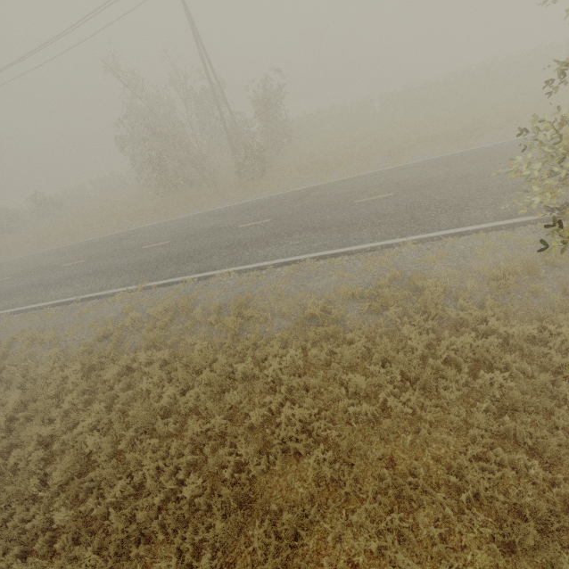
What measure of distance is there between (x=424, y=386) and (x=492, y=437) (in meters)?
1.41

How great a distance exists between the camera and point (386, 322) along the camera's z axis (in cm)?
775

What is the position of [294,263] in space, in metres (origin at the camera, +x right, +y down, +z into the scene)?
(0.40, -0.83, 11.18)

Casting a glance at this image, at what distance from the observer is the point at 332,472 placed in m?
5.38

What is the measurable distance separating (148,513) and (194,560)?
1298 mm

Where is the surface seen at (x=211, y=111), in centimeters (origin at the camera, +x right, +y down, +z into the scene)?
(-624, -1489, 2448)

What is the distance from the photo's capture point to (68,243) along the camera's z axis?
20902 mm

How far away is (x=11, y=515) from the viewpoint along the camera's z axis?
6.64m

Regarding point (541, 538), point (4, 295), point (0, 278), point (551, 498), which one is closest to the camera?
point (541, 538)

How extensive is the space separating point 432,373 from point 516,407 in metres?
1.52

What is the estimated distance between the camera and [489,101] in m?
19.4

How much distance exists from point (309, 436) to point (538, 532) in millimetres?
3854

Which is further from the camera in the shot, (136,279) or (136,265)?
(136,265)

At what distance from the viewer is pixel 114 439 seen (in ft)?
23.6

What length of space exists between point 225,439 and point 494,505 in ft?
17.3

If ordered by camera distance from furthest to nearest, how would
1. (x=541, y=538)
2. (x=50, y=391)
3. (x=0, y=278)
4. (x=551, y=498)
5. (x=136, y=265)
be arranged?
(x=0, y=278)
(x=136, y=265)
(x=50, y=391)
(x=551, y=498)
(x=541, y=538)

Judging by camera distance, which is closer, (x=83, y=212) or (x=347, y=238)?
(x=347, y=238)

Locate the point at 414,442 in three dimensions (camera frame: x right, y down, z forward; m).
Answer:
(2.58, 3.14, 5.67)

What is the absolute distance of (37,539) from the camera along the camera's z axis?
6.20m

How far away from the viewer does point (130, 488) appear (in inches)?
245

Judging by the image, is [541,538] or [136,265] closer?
[541,538]

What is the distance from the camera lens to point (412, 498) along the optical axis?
15.3 feet
